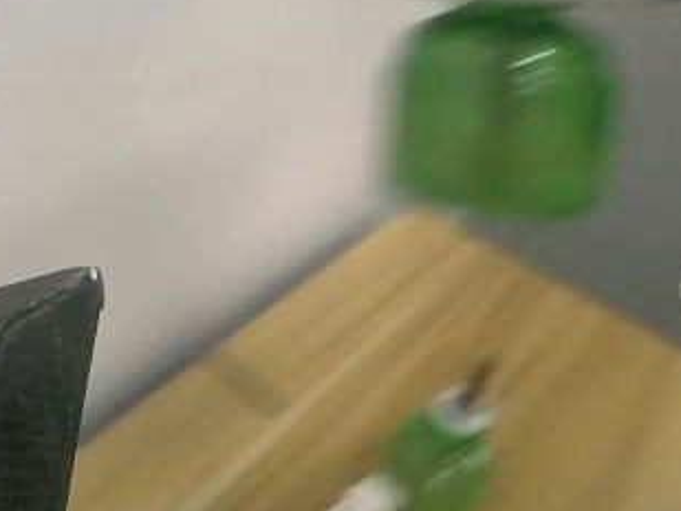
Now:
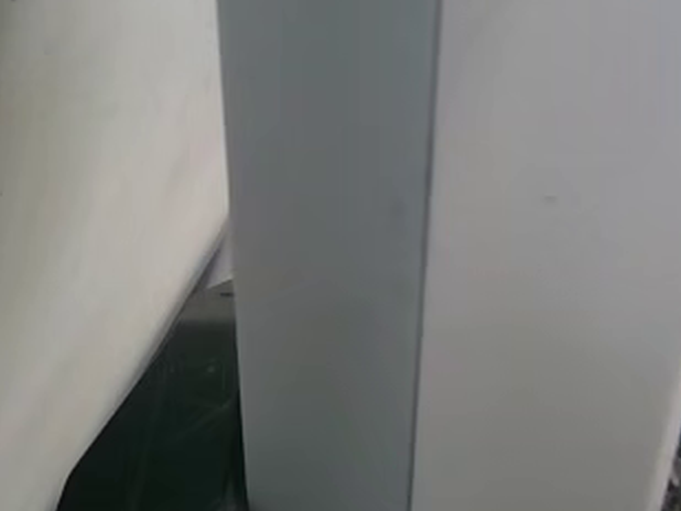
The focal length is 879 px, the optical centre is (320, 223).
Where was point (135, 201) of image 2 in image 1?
[151, 63]
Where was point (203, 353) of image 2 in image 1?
on the gripper
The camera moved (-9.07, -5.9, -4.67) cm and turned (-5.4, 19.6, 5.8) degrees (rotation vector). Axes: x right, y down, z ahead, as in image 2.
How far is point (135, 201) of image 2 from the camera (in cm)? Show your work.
Same point in image 1: (151, 63)
Lens distortion: small
Without the rotation = (151, 63) rotated by (5.4, -19.6, -5.8) degrees = (-230, -17)
Disparity in x = -230 - 135 = -365 px
Pixels from centre = -230 - 320 = -550 px
Depth = (focal length * move right - pixels from centre * move ahead) / disparity = (879 * (-9.07) - (-550) * (-4.67)) / (-365) = (-7972.53 - 2568.5) / (-365) = -10541.03 / (-365) = 28.9 cm
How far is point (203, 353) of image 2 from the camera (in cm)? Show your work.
Same point in image 1: it moves with the camera, so can't triangulate
Depth by eye ≈ 7.1 cm
